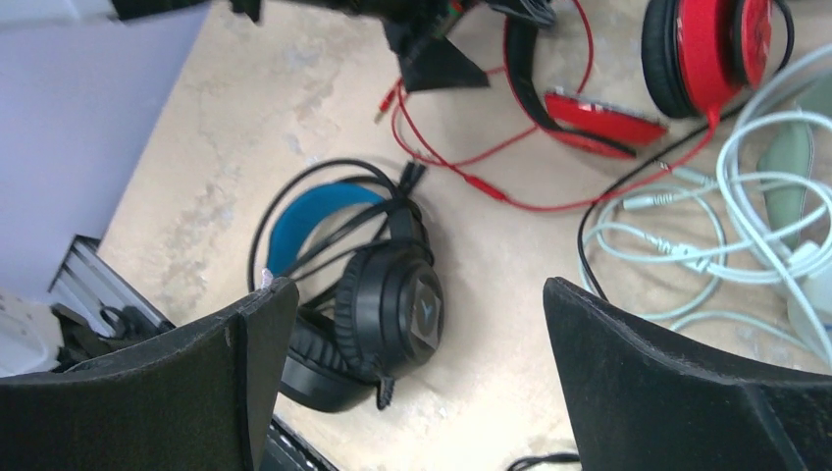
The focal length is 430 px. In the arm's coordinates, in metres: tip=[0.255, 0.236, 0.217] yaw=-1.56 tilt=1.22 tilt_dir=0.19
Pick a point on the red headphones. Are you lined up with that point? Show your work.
Red headphones: at (705, 36)
Spot straight below the gripper: (544, 328)
Gap right in the picture: about 0.123 m
Gap up in the picture: about 0.152 m
Picture right, in the arm's axes = (cos(yaw), sin(yaw)) = (cos(-1.56), sin(-1.56)) = (0.011, -1.000)
Picture up, in the arm's axes = (-sin(yaw), cos(yaw)) = (1.000, 0.011)
Move = gap right * picture right + gap up * picture up = 0.123 * (0.011, -1.000) + 0.152 * (1.000, 0.011) = (0.153, -0.121) m
New position = tip + move = (0.255, 0.236) + (0.153, -0.121) = (0.408, 0.115) m
Distance to move = sqrt(0.153^2 + (-0.121)^2) = 0.195 m
Lined up (within 0.02 m)? 0.195 >= 0.02, so no
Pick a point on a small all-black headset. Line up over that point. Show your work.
Small all-black headset: at (353, 350)
Spot straight below the gripper: (544, 328)
Gap right in the picture: about -0.113 m
Gap up in the picture: about -0.017 m
Picture right, in the arm's axes = (cos(yaw), sin(yaw)) = (cos(-1.56), sin(-1.56)) = (0.011, -1.000)
Picture up, in the arm's axes = (-sin(yaw), cos(yaw)) = (1.000, 0.011)
Move = gap right * picture right + gap up * picture up = -0.113 * (0.011, -1.000) + (-0.017) * (1.000, 0.011) = (-0.018, 0.113) m
New position = tip + move = (0.255, 0.236) + (-0.018, 0.113) = (0.237, 0.349) m
Distance to move = sqrt((-0.018)^2 + 0.113^2) = 0.114 m
Lined up already (within 0.02 m)? 0.114 >= 0.02, so no
